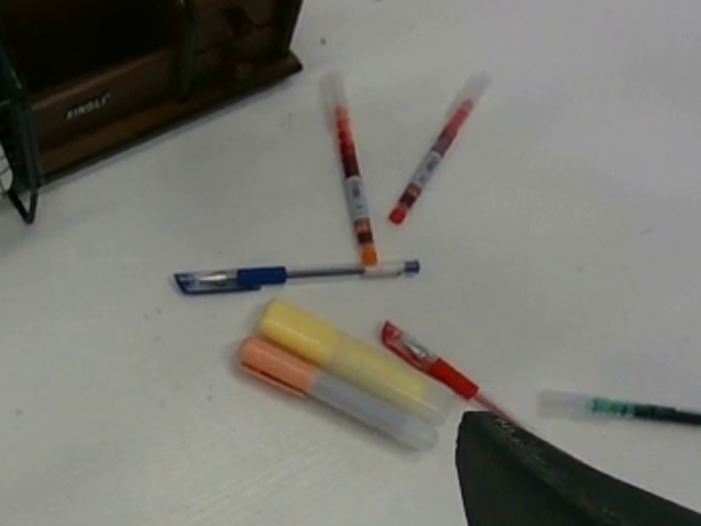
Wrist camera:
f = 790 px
in the image, relative to the blue pen at pixel (250, 279), is the red pen at pixel (397, 341) left or right? right
Compared to the orange highlighter at pixel (268, 361), does the red pen at pixel (397, 341) lie to the left or the right in this wrist-camera image? right
To get the green pen at pixel (554, 402) over to the orange highlighter at pixel (268, 361), would it have to go right or left in the image? left
Horizontal direction for moving the red pen at pixel (397, 341) to the yellow highlighter at pixel (287, 325)? (left/right) left
